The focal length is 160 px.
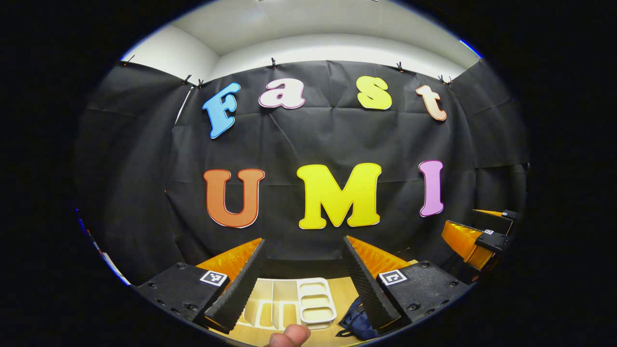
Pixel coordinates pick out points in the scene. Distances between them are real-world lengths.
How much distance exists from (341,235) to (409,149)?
51.5 centimetres

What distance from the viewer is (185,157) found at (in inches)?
22.58

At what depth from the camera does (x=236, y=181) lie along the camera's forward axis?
60.1 cm

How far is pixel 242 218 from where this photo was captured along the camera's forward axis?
1.934 feet

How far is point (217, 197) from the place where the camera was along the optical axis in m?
0.587

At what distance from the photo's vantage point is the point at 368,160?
59.4 centimetres

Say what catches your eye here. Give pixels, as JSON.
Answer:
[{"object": "white bookshelf rack", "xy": [289, 303]}, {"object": "blue schoolbag", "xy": [359, 322]}]

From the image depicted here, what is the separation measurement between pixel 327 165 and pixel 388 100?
498 mm

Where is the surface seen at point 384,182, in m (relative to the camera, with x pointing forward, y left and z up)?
(0.578, -0.318, -0.033)

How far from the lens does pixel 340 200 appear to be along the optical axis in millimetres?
585

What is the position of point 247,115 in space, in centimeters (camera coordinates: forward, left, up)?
(61.3, 27.9, 31.1)

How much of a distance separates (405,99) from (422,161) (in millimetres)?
379

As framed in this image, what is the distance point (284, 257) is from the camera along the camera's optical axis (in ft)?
1.840

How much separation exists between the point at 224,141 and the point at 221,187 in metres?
0.234

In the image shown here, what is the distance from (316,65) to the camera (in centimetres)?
63.2
